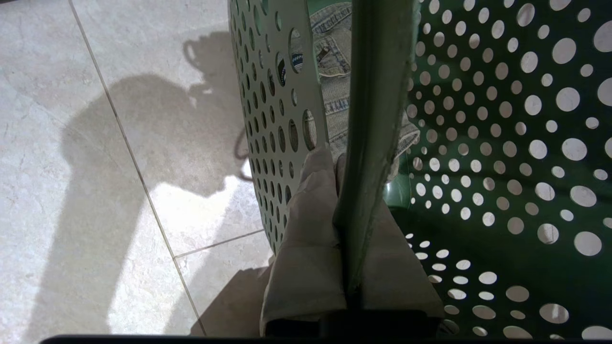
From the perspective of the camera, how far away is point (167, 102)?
0.462 metres

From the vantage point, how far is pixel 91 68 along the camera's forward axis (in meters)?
0.435

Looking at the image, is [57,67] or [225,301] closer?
[57,67]

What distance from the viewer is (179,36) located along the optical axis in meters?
0.451

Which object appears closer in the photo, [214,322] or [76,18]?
[76,18]

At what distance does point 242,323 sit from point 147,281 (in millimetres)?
176

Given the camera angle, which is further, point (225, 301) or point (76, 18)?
point (225, 301)

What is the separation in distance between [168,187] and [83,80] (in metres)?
0.187

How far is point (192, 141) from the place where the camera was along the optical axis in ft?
1.572

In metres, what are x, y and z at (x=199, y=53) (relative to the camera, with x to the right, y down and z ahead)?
(-0.155, -0.178, 0.461)

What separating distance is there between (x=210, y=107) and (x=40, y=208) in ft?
0.939

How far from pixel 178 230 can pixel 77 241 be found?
5.69 inches

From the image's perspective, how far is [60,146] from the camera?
44.3cm

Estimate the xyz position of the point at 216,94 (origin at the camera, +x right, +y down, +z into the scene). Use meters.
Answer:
(-0.134, -0.121, 0.475)

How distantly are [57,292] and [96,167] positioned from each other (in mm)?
206

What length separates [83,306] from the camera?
486mm

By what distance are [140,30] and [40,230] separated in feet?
1.075

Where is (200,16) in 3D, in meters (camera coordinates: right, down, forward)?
(-0.151, -0.230, 0.452)

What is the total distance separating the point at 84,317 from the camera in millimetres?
489

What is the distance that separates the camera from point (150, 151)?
46.9cm

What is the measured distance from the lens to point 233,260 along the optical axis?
1.718 feet
